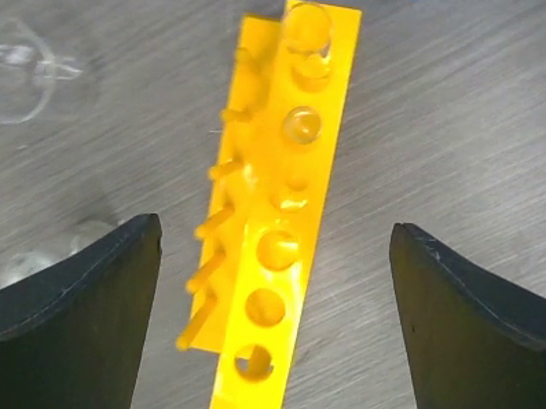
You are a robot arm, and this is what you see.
I need to know which is nearer the camera, pixel (x=532, y=391) or pixel (x=297, y=48).
Answer: pixel (x=532, y=391)
What's the distance to pixel (x=151, y=94) from the camera position?
Answer: 375 mm
Give me the range from the camera to pixel (x=532, y=355).
Answer: 66 mm
Tell me if pixel (x=227, y=393) is farther away than pixel (x=129, y=77). Return a boolean.
Answer: false
Camera-to-pixel (x=172, y=373) range?
Answer: 401 mm
Kindly provide the distance between pixel (x=532, y=391) and pixel (x=532, y=355).
Answer: 5 mm
